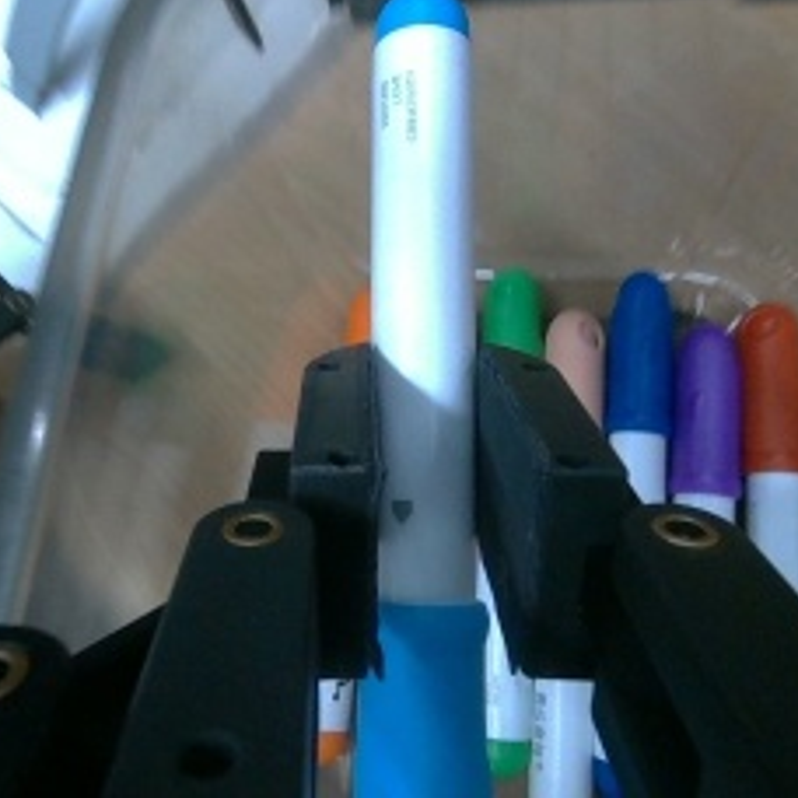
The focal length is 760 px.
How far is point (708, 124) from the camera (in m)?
0.241
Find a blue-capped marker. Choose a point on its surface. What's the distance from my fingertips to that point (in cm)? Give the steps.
Where the fingertips would meet: pixel (409, 421), depth ≈ 11.2 cm
Blue-capped marker: pixel (642, 344), depth ≈ 20.4 cm
Forward = object depth - fingertip depth = 20.4 - 11.2 = 9.2 cm
Right of the fingertips ≈ 7.0 cm
Down from the fingertips ≈ -1.5 cm
Straight-line distance = √(forward² + right² + down²) = √(9.2² + 7.0² + (-1.5)²) = 11.7 cm
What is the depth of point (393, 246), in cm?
10.5
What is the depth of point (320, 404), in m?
0.088
